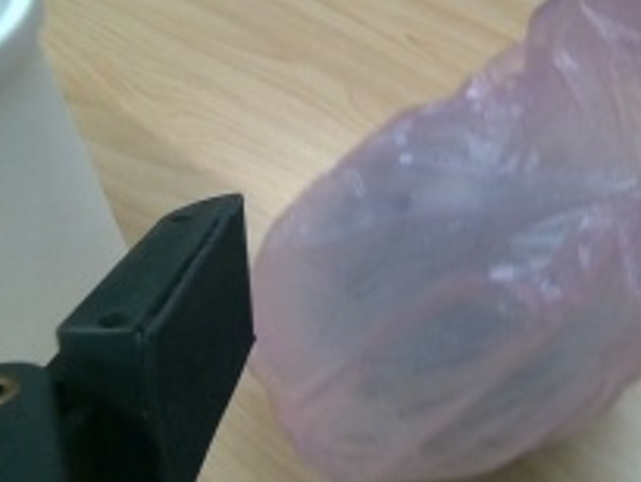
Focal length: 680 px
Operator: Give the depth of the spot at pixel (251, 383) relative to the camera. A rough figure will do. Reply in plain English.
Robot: The spot at pixel (251, 383) lies at roughly 0.29 metres from the camera.
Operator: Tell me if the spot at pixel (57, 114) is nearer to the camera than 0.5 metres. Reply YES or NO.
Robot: YES
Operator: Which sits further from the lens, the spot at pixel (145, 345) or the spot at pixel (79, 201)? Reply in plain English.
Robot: From the camera's viewpoint, the farther of the spot at pixel (79, 201) and the spot at pixel (145, 345) is the spot at pixel (79, 201).
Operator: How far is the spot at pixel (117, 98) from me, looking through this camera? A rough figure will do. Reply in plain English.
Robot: Relative to the camera, the spot at pixel (117, 98) sits at a depth of 0.40 metres.
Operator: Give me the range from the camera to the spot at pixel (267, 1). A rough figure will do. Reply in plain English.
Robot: The camera sees the spot at pixel (267, 1) at a depth of 0.45 metres.
